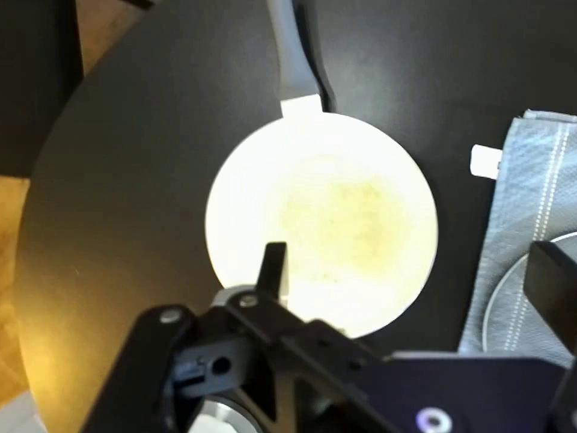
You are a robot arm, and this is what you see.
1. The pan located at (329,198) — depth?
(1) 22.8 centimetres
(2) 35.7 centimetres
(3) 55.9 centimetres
(3) 55.9 centimetres
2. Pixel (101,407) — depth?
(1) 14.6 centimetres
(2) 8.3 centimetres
(2) 8.3 centimetres
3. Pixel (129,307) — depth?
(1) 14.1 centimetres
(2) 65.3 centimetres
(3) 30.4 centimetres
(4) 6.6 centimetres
(2) 65.3 centimetres
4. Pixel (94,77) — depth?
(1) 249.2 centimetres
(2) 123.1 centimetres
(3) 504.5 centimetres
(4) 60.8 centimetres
(4) 60.8 centimetres
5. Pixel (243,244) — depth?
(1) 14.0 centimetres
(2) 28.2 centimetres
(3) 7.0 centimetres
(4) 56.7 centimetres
(4) 56.7 centimetres
